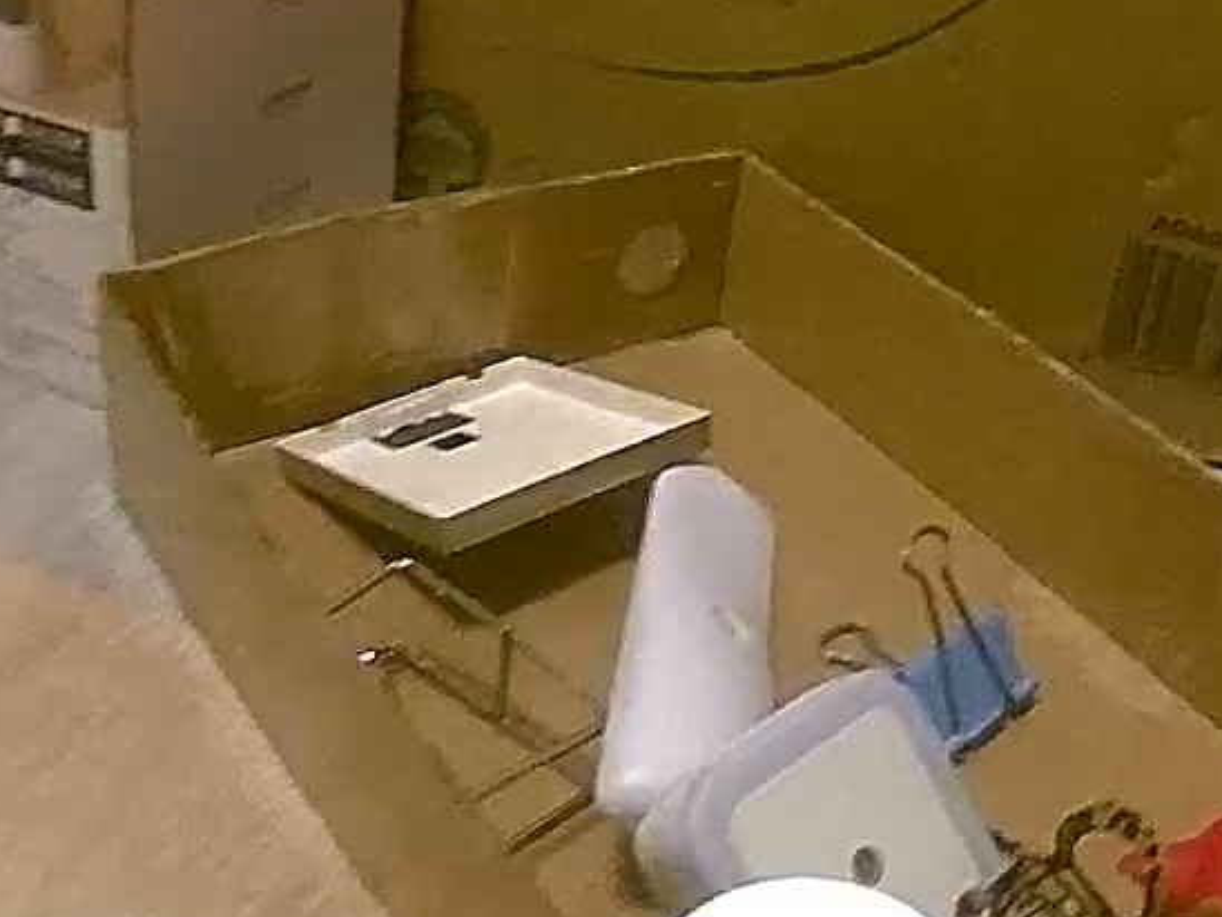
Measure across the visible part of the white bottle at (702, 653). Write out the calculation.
Real span ~ 3.6 cm
Edges: (618, 642), (771, 663)
Apparent span = sqrt((771 - 618)**2 + (663 - 642)**2) = 154 px
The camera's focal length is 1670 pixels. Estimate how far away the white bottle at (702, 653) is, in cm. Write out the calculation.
Distance = focal length * real span / apparent span = 1670 * 3.6 / 154 = 39.0 cm
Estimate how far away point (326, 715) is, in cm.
32.4
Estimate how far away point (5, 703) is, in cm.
36.4
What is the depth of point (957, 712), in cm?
39.9
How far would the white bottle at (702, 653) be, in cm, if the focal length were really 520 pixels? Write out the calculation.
Distance = focal length * real span / apparent span = 520 * 3.6 / 154 = 12.2 cm
